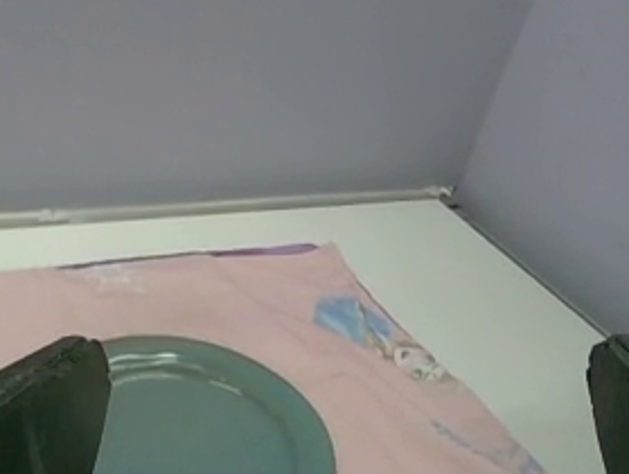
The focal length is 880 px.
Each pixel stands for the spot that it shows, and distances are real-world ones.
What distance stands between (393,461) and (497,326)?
275mm

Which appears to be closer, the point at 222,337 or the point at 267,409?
the point at 267,409

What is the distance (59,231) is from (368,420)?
34.0 cm

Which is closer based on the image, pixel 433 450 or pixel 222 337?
pixel 433 450

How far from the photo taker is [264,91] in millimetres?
924

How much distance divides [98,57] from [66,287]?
0.682 feet

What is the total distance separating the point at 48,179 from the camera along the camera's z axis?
847 mm

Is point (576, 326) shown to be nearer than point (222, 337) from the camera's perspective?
No

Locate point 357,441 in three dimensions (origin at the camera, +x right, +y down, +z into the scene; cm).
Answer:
(3.4, 15.8, 68.3)

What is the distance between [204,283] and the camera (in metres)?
0.814

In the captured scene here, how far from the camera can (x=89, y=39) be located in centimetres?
78.5

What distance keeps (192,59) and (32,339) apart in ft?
1.033

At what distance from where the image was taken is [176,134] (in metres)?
0.896

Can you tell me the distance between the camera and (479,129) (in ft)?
3.772

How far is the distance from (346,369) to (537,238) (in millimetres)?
433

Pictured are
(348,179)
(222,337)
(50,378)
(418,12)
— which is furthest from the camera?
(348,179)

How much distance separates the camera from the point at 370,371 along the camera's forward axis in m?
0.763

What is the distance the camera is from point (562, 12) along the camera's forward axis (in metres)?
1.026

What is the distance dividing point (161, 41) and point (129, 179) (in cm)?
14.8

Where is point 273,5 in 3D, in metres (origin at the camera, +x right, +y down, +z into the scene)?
(-0.038, -0.224, 0.867)

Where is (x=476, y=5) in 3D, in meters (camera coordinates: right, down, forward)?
(0.189, -0.268, 1.017)

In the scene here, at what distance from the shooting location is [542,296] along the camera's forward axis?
3.230 ft

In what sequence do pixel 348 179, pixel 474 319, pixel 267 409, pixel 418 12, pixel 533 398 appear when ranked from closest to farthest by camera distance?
pixel 267 409
pixel 533 398
pixel 474 319
pixel 418 12
pixel 348 179
